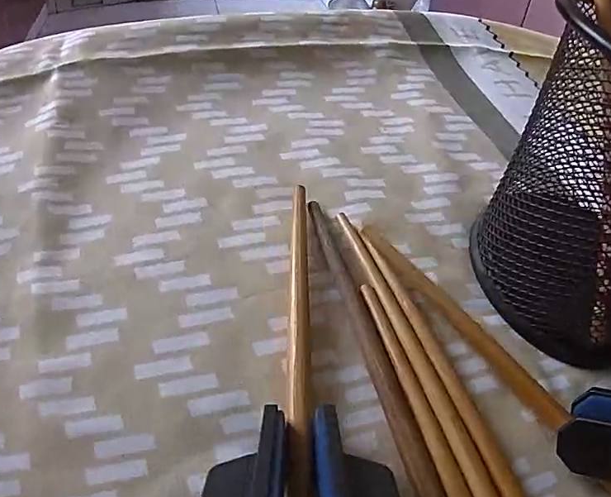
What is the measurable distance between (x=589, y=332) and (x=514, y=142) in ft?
0.402

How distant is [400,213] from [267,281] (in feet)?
0.198

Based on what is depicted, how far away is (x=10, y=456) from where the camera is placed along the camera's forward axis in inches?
4.30

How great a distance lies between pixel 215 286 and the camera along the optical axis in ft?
0.511

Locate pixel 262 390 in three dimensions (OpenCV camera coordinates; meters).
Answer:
(-0.012, 0.038, 0.134)

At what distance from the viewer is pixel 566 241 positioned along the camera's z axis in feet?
0.439

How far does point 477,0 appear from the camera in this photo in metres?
1.079

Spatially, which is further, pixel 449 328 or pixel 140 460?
pixel 449 328

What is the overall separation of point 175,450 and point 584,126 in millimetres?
136

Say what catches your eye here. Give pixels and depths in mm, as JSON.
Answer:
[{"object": "patterned tablecloth", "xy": [45, 287], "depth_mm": 146}]

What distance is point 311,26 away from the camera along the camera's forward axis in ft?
0.855

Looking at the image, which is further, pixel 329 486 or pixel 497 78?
pixel 497 78

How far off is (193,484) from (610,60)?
144 mm

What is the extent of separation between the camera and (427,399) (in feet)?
0.442

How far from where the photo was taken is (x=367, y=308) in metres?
0.156

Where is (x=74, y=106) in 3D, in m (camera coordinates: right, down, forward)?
(-0.100, -0.064, 0.201)

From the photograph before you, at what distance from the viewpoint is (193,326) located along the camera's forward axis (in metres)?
0.145

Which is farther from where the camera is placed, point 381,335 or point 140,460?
point 381,335
